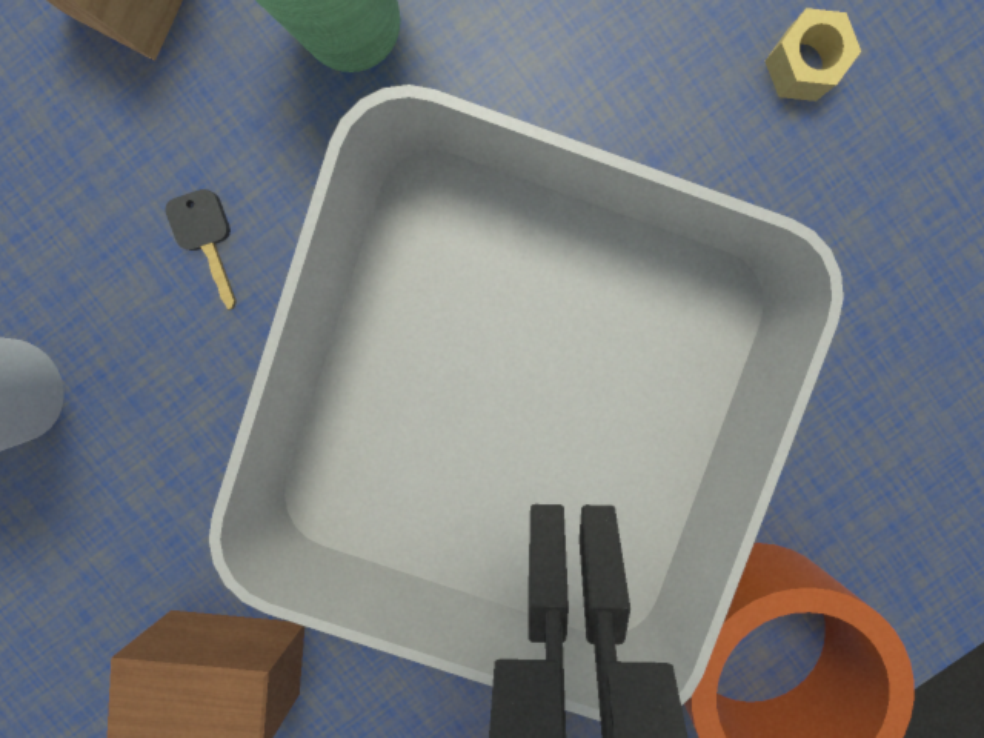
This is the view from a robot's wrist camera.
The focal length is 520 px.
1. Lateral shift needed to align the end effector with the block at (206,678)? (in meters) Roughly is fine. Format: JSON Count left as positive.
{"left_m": 0.15}
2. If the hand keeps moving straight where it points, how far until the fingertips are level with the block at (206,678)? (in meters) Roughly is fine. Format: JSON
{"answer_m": 0.01}
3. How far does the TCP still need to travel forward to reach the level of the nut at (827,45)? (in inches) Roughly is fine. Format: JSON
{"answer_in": 8}
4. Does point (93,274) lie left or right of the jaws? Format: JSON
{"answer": "left"}
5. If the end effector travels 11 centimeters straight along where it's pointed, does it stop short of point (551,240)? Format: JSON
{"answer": true}
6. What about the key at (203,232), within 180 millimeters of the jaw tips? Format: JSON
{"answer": false}
